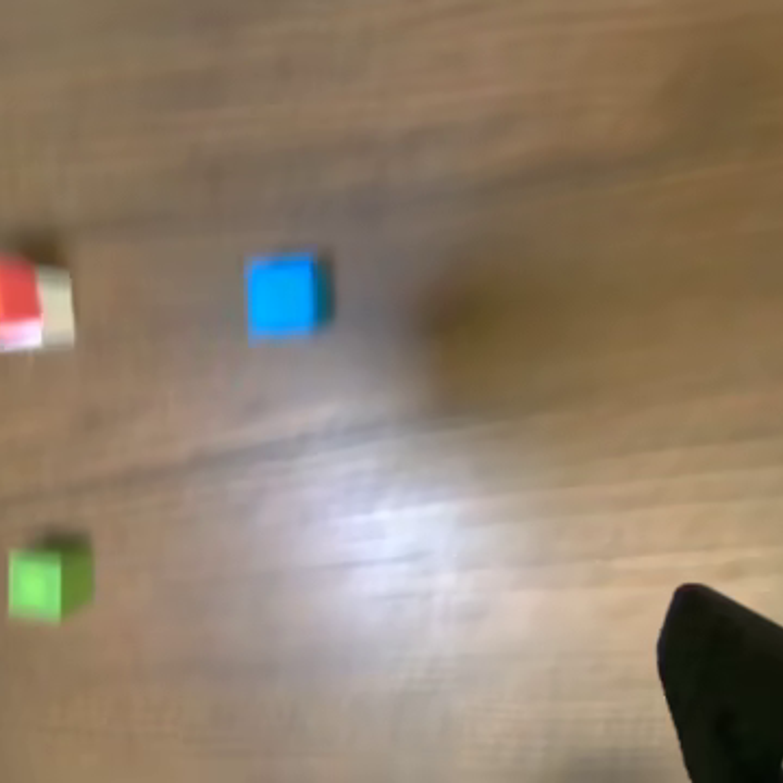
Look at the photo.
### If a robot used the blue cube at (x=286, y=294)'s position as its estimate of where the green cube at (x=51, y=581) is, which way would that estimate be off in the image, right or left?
right

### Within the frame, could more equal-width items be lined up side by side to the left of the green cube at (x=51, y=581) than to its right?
no

